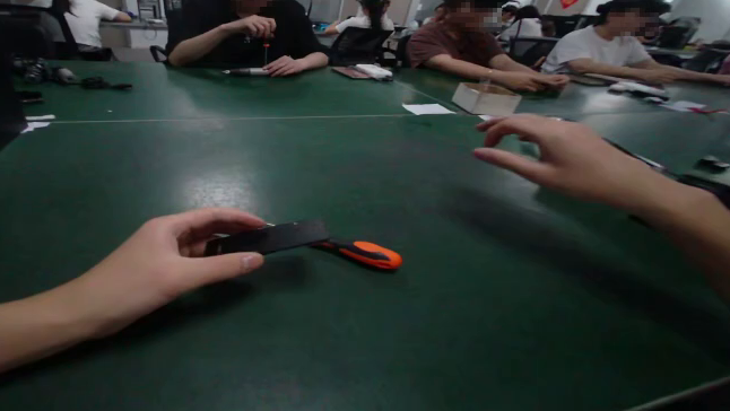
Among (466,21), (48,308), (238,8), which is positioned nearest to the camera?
(48,308)

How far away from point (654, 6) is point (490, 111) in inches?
61.77

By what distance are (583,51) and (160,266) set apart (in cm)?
253.0

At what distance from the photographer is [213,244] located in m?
0.297

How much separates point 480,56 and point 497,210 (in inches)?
54.82

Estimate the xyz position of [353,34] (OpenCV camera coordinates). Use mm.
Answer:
(-51, -1803, 2566)

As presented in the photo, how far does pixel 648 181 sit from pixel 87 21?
110.76 inches

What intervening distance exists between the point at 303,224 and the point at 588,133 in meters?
0.263

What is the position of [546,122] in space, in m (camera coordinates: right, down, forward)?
(0.165, -0.104, 0.356)

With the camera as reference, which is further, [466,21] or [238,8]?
[466,21]

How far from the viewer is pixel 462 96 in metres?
0.900

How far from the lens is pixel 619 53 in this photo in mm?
2116

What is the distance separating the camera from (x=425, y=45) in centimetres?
138.1

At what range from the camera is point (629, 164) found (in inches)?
13.00

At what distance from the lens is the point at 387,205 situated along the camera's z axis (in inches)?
17.83

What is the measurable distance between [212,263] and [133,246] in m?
0.058

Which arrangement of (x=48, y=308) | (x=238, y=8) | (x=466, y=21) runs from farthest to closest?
(x=466, y=21) → (x=238, y=8) → (x=48, y=308)

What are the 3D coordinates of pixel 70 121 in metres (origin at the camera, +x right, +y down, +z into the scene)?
(-0.508, -0.177, 0.499)

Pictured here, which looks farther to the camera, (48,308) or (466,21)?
(466,21)

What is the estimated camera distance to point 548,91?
1.245 m

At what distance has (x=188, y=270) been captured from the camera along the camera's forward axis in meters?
0.233

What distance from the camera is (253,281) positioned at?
30.7 centimetres
